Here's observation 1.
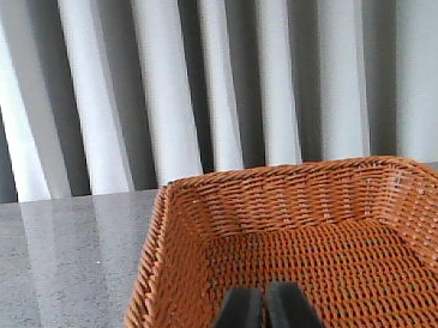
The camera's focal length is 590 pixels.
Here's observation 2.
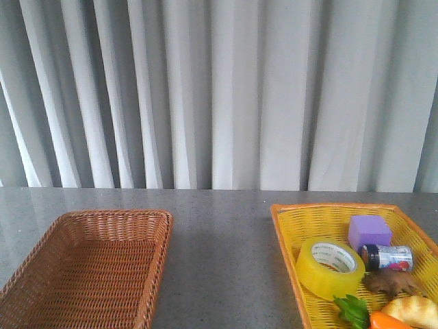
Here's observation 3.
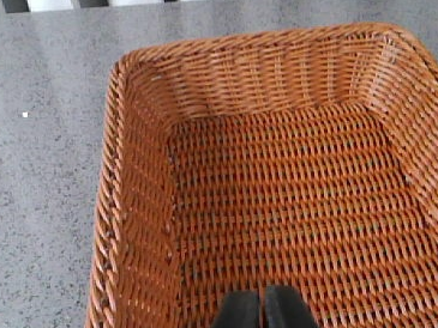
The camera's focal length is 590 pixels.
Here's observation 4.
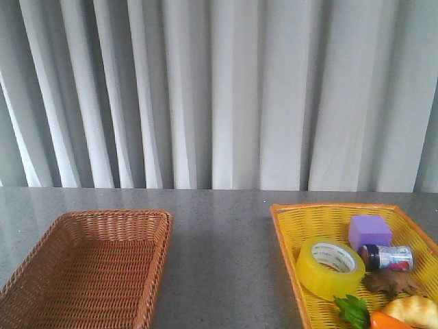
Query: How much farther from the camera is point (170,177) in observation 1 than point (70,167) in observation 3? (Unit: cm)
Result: 32.0
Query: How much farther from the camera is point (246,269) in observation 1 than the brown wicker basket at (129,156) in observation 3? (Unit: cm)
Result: 7.8
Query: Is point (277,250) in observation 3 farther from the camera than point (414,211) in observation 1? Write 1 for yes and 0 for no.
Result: 0
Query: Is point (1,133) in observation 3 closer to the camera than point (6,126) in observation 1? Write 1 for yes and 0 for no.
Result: 1
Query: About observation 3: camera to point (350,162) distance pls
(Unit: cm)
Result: 43.0
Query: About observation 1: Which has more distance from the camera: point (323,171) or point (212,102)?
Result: point (212,102)
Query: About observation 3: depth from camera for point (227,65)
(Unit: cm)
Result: 47.6
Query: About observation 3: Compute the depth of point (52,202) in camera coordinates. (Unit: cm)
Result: 44.1
